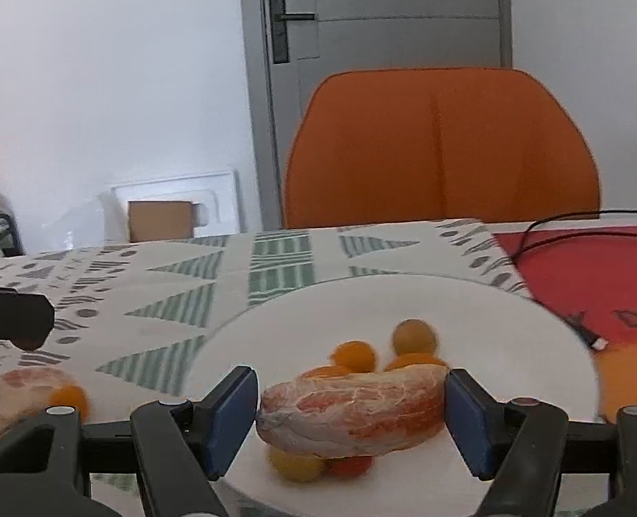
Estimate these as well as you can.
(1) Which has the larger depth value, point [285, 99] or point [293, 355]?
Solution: point [285, 99]
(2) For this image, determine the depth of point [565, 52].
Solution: around 119.6 cm
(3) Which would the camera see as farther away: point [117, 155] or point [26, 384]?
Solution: point [117, 155]
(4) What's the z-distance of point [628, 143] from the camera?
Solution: around 97.1 cm
